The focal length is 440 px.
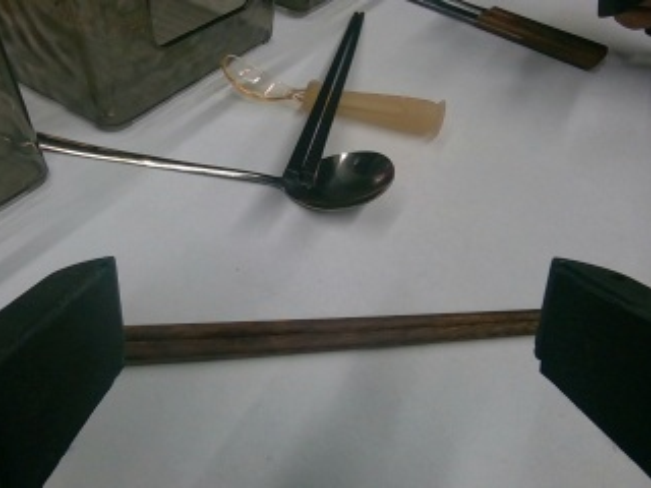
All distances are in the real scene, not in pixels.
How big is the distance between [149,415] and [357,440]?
6.6 centimetres

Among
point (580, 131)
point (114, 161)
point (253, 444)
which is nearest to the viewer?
point (253, 444)

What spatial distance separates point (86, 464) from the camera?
12.2 centimetres

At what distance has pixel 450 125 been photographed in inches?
10.74

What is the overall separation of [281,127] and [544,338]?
0.187 metres

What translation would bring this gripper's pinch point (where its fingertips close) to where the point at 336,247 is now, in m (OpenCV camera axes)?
(0.004, -0.005, 0.080)

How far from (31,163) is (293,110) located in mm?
139

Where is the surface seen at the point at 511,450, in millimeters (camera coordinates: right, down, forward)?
(61, 68, 150)

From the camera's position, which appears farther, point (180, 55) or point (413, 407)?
point (180, 55)

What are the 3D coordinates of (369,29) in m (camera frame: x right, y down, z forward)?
(0.033, -0.166, 0.344)

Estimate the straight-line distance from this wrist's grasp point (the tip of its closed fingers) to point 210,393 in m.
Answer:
0.064

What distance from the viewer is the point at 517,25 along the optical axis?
36.1 cm

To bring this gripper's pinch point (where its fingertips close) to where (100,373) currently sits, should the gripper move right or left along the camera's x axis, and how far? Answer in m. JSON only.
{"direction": "left", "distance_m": 0.041}

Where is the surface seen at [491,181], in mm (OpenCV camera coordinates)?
(87, -33, 243)

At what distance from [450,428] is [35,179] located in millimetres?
194

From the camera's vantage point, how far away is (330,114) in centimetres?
22.0

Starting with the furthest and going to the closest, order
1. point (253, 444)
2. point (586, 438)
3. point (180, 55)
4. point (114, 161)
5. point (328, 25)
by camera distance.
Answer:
point (328, 25), point (180, 55), point (114, 161), point (586, 438), point (253, 444)

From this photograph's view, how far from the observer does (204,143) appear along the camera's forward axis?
0.222 metres

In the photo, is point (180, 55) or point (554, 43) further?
point (554, 43)

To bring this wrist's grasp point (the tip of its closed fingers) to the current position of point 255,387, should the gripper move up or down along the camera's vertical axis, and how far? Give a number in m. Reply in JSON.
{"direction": "down", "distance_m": 0.042}

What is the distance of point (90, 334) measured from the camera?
0.072 meters

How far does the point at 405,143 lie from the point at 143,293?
0.164 m

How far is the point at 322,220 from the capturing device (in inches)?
7.95

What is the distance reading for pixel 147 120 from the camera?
0.739 feet

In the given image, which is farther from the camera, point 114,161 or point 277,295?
point 114,161

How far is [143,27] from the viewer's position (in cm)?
19.7

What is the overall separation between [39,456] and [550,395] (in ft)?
0.537
